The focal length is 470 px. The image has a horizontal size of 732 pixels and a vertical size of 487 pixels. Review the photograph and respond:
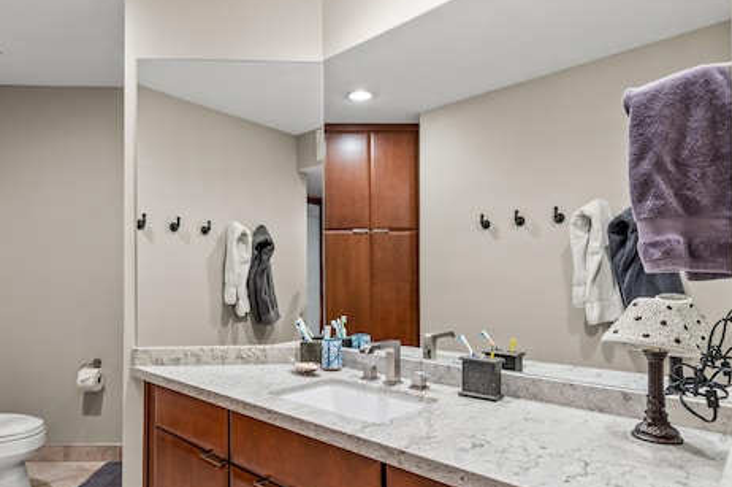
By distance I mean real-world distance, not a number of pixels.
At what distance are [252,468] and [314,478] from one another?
29 cm

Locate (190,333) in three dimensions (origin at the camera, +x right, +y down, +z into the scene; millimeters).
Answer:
(-793, 410, 2047)

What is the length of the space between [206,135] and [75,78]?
152 cm

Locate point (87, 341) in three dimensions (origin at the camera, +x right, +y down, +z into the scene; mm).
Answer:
(-1873, 663, 3009)

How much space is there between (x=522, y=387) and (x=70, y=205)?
3.04 m

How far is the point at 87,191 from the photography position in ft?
10.2

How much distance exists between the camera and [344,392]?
173 cm

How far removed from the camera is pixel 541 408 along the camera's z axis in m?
1.38

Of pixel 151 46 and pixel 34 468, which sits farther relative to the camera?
pixel 34 468

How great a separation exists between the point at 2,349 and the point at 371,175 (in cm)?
278

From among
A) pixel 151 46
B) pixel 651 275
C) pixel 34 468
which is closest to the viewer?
pixel 651 275

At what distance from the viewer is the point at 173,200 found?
209 cm

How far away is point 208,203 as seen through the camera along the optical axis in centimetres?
214

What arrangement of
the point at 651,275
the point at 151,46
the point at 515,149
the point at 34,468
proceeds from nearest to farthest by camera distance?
1. the point at 651,275
2. the point at 515,149
3. the point at 151,46
4. the point at 34,468

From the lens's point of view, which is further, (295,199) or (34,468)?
(34,468)

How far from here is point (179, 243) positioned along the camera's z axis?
208 cm

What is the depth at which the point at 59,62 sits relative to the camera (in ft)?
9.14

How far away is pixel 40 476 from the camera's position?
107 inches

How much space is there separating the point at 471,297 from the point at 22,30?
262 cm

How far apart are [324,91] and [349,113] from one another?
0.18m

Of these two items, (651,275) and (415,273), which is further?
(415,273)

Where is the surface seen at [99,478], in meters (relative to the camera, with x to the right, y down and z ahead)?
(-1.65, 1.45, 2.70)

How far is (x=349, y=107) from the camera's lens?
82.6 inches
